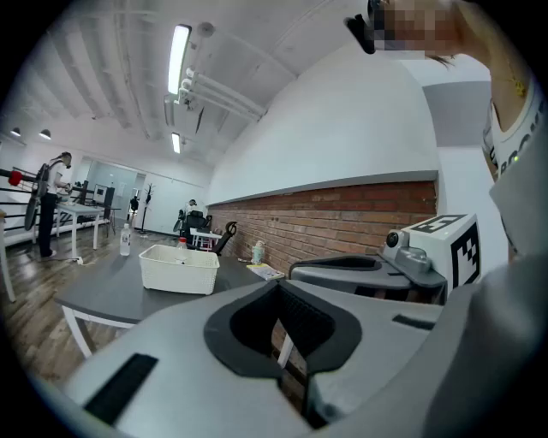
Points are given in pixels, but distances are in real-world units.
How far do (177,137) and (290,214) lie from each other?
3.643 metres

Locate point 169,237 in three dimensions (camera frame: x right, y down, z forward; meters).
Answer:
(-3.725, 0.729, 3.858)

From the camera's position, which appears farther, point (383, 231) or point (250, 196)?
point (250, 196)

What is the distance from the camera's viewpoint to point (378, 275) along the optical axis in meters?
0.087

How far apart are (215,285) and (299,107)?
1.622m

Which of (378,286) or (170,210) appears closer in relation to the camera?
(378,286)

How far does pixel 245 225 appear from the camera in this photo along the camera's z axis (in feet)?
5.586

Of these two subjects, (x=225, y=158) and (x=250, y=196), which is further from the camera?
(x=225, y=158)

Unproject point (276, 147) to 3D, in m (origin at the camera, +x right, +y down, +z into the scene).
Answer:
(0.024, -0.692, 1.196)

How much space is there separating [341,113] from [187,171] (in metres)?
5.409

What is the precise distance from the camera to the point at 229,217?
230.1cm

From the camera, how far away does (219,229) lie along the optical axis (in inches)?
101.01

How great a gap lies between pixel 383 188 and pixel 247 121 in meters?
2.817

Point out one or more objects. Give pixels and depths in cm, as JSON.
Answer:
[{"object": "basket", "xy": [180, 269], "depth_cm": 45.2}]

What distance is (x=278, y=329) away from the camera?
76.1cm

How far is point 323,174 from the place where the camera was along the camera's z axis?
2.321 ft

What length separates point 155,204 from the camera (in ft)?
12.131

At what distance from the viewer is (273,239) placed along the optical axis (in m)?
1.172
